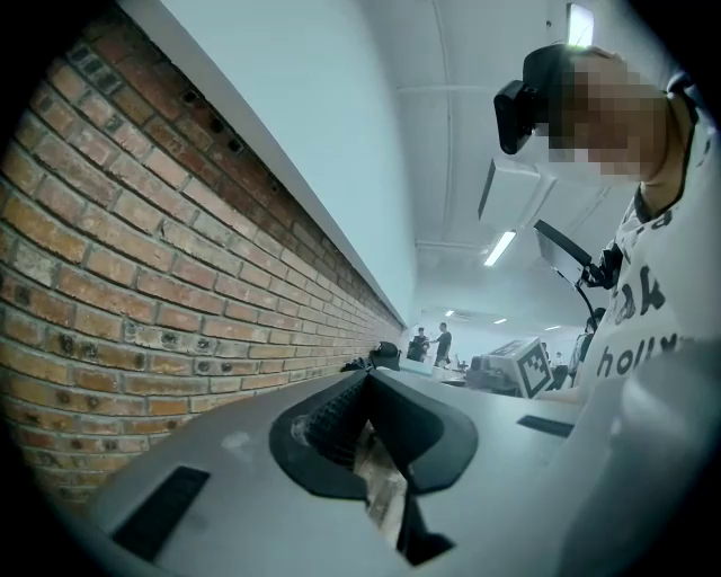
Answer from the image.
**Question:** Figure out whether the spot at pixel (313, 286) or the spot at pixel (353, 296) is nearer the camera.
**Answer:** the spot at pixel (313, 286)

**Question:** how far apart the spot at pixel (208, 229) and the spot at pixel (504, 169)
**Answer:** approx. 227.5 cm

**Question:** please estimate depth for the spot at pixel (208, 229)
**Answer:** approx. 33.0 cm

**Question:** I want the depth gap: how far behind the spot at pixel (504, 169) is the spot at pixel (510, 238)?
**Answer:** approx. 89.9 cm

